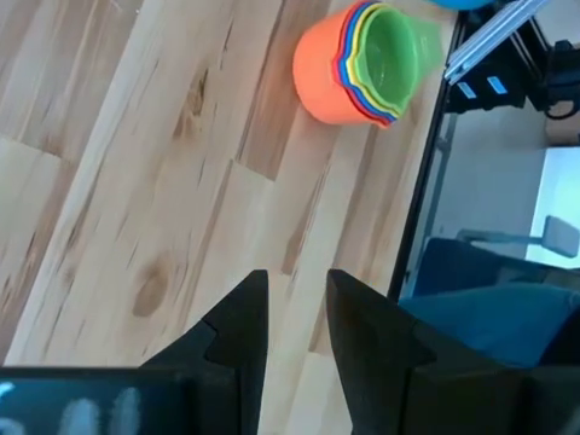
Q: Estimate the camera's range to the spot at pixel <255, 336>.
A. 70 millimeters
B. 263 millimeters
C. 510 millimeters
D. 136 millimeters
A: A. 70 millimeters
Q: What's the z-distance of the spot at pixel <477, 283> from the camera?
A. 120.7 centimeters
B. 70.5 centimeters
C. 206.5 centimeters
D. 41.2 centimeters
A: A. 120.7 centimeters
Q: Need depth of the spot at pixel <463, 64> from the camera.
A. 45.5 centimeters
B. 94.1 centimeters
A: A. 45.5 centimeters
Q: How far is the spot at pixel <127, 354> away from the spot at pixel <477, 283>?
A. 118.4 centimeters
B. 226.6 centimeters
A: A. 118.4 centimeters
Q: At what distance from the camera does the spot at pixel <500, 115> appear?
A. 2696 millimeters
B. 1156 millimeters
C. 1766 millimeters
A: A. 2696 millimeters
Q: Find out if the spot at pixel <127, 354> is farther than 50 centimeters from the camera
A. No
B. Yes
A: A. No
